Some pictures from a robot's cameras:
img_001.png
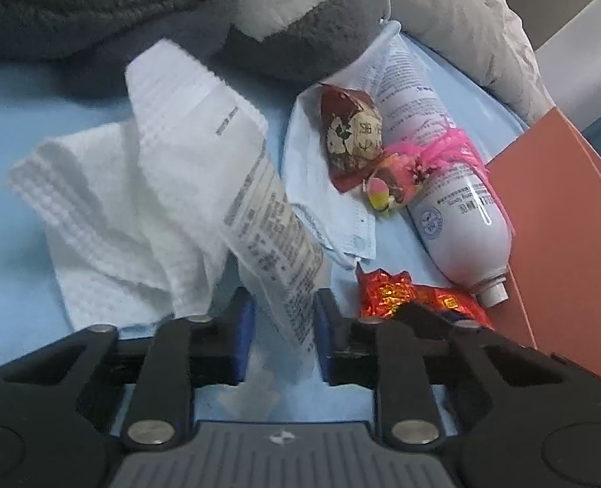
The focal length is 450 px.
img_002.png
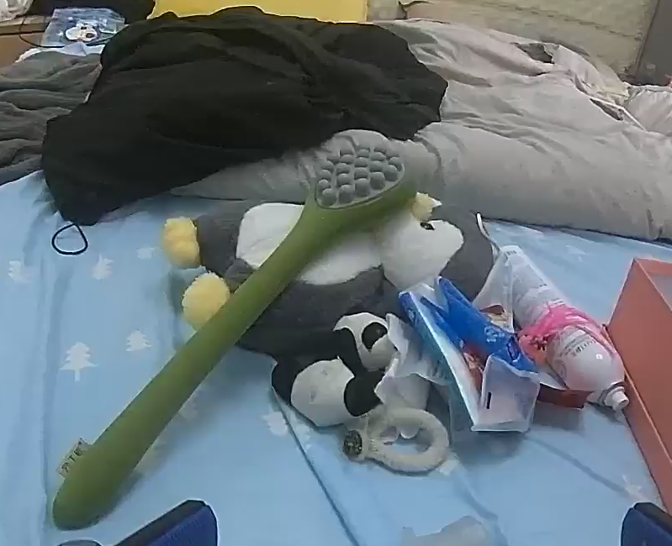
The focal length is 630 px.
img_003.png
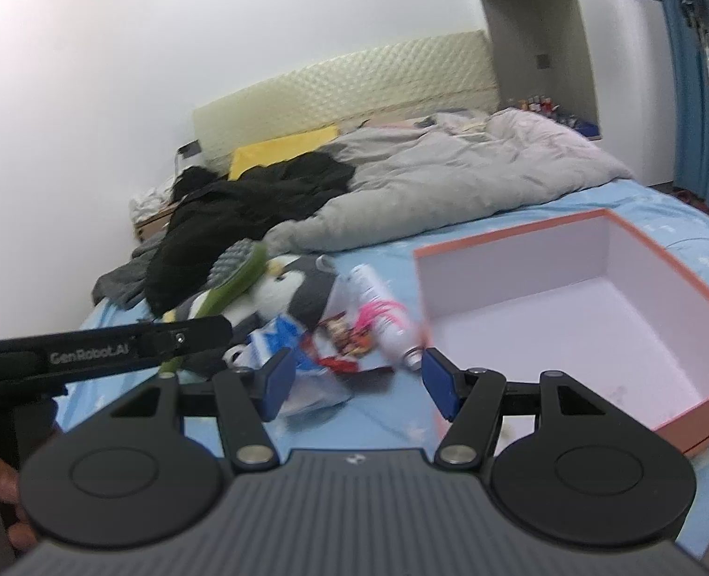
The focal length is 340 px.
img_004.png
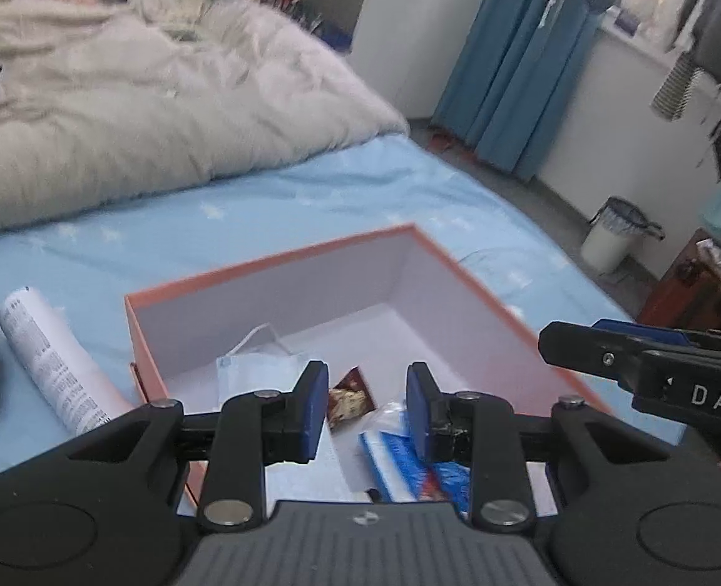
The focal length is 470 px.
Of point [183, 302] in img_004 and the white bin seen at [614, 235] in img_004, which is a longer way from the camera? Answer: white bin seen at [614, 235] in img_004
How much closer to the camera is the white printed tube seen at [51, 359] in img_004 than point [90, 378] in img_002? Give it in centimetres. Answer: 18.6
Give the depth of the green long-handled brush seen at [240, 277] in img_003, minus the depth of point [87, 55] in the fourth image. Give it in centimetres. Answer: -16.2
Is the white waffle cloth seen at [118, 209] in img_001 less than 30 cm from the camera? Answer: Yes.
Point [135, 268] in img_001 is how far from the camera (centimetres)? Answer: 14.3
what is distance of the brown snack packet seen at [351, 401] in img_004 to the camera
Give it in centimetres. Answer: 41.6
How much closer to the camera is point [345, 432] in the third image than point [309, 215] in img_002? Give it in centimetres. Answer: 18.3
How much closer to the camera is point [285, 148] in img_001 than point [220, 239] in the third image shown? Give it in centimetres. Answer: 47.2
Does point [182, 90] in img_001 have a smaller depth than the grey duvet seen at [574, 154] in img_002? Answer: Yes.
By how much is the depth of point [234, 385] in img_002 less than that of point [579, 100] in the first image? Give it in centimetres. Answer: 133.2
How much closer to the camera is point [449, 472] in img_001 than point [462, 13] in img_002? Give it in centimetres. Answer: 187.2
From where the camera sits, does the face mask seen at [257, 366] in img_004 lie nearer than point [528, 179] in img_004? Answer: Yes.
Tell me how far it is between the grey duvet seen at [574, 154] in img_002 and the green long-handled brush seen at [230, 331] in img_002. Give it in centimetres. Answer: 60.3
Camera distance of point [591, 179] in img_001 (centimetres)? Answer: 25.1
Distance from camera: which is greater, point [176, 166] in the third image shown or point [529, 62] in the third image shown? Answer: point [176, 166] in the third image shown
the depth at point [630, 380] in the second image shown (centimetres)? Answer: 55.1
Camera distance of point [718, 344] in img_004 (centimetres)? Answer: 17.4
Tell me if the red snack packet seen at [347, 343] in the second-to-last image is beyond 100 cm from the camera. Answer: No.
